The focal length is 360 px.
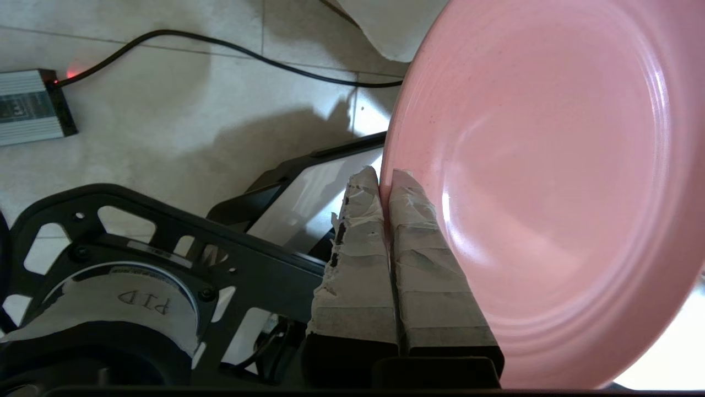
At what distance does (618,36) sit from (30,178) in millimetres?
772

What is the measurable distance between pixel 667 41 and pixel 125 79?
67.7 cm

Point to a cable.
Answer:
[250, 54]

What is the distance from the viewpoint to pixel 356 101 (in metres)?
0.71

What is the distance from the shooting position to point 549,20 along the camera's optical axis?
0.500 feet

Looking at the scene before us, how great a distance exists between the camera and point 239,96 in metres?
0.64

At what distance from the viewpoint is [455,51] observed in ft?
0.45

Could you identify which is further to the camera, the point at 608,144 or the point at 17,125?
the point at 17,125

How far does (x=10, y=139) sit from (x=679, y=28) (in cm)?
74.5

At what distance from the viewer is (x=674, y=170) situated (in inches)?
7.24

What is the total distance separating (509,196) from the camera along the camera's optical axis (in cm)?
17.2

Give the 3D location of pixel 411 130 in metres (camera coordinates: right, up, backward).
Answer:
(0.022, 0.028, -0.139)

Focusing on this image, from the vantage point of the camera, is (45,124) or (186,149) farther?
(186,149)

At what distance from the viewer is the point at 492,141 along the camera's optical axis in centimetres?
16.3

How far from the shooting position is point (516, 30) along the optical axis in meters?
0.15

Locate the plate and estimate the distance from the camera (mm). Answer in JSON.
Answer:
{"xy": [551, 182], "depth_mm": 177}

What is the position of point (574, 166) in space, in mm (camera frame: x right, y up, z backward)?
(110, 18, -178)
